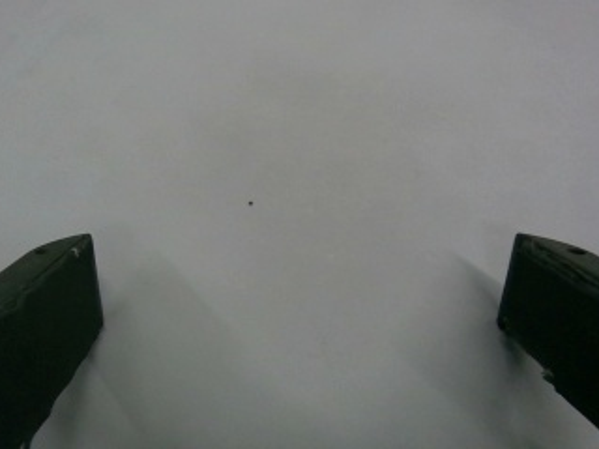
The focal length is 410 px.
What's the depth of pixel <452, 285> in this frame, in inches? 4.1
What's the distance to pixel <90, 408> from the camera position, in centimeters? 8.5
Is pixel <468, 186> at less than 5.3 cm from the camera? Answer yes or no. no
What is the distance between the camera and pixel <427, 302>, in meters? 0.101
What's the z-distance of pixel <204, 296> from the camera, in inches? 3.9
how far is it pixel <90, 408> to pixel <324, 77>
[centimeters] 11.3
